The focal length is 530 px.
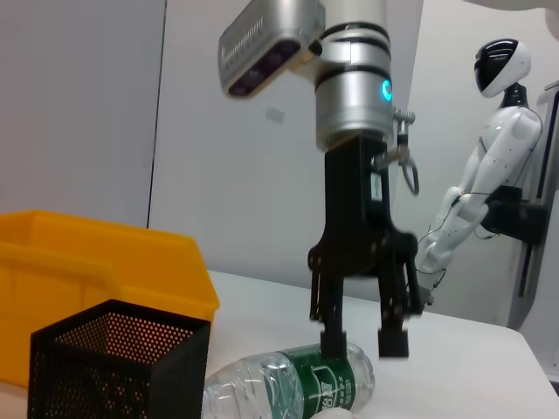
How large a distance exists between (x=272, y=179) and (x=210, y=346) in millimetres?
362

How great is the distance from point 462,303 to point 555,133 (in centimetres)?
100.9

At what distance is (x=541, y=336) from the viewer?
1923 millimetres

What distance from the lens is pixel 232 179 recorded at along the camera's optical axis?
0.873 metres

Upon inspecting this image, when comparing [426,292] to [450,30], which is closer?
[426,292]

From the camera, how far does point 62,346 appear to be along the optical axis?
0.894 ft

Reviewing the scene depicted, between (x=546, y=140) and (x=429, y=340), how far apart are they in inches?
58.72

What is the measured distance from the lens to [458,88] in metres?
2.492

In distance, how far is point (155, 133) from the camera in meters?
0.888

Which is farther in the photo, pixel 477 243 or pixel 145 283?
pixel 477 243

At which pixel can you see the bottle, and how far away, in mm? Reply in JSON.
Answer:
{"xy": [297, 384], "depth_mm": 391}

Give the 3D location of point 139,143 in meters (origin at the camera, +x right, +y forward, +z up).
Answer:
(-0.212, 0.842, 0.108)

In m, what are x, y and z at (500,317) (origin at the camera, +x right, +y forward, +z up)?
(0.866, 2.057, -0.405)

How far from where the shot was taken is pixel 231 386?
381 mm

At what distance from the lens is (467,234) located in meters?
1.864

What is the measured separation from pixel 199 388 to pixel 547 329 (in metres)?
1.916

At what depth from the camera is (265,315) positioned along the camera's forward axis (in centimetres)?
67.8

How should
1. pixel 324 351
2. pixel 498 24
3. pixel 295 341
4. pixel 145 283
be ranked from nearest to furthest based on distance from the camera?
pixel 324 351 < pixel 145 283 < pixel 295 341 < pixel 498 24
